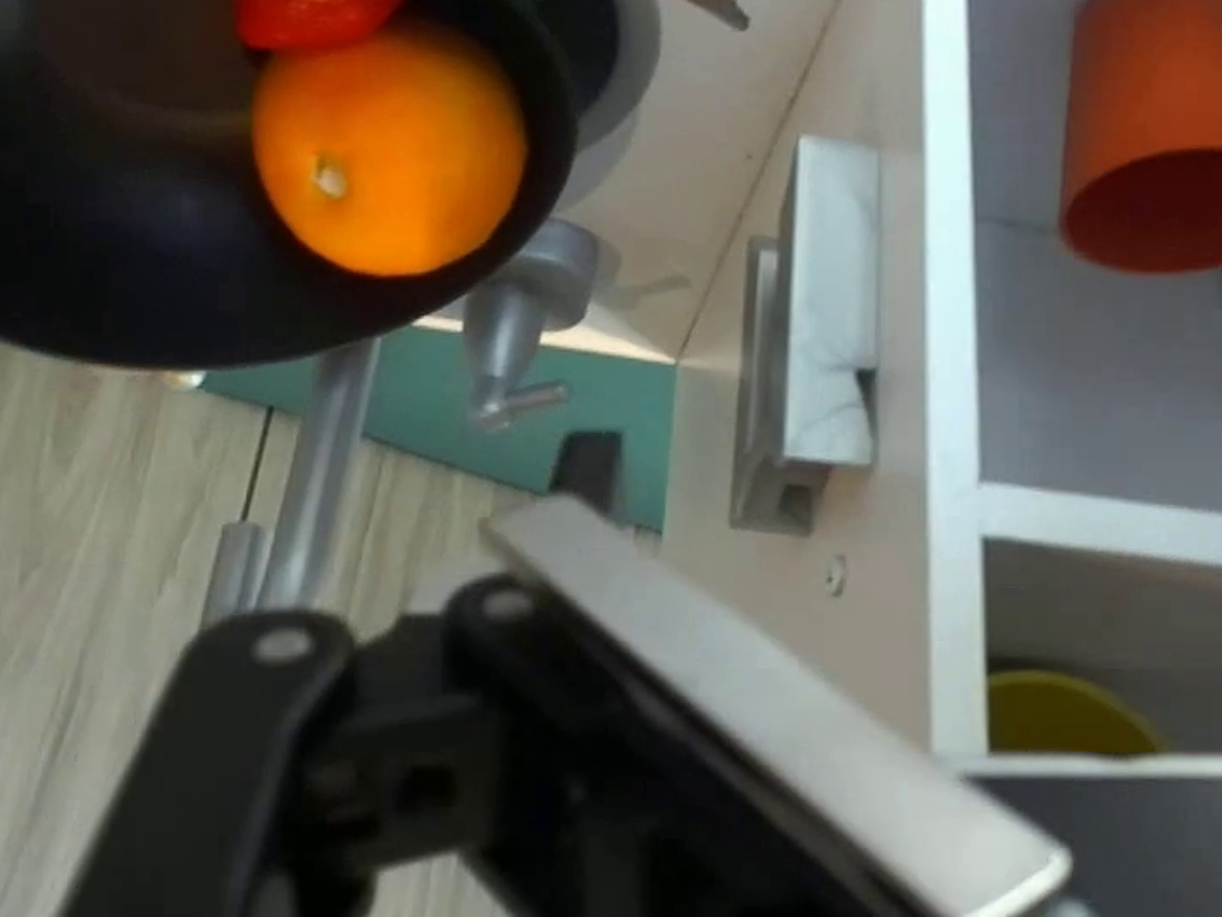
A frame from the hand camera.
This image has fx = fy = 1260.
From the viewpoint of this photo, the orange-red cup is 433 mm away.
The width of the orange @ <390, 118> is 74 mm.
